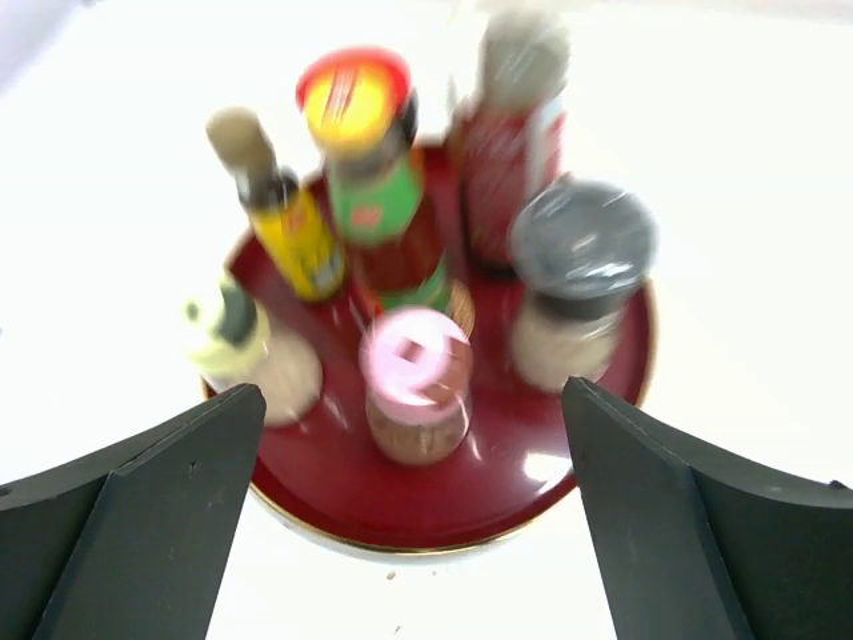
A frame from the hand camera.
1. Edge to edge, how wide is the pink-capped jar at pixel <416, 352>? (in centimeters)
roughly 4.6 centimeters
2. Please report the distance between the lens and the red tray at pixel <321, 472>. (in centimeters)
It's 33.1 centimeters away.
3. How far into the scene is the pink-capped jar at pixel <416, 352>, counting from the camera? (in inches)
Maybe 9.2 inches.
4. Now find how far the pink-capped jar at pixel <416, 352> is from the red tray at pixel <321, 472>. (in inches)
Somewhere around 5.5 inches.
